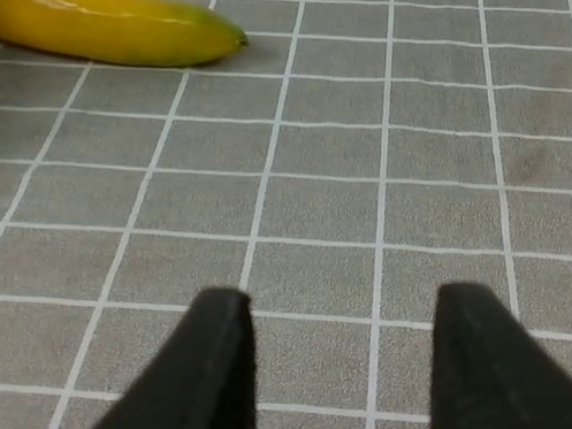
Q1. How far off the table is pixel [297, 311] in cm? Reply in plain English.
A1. Its height is 0.0 centimetres.

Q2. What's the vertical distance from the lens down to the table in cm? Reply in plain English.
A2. The camera is at 23.7 centimetres.

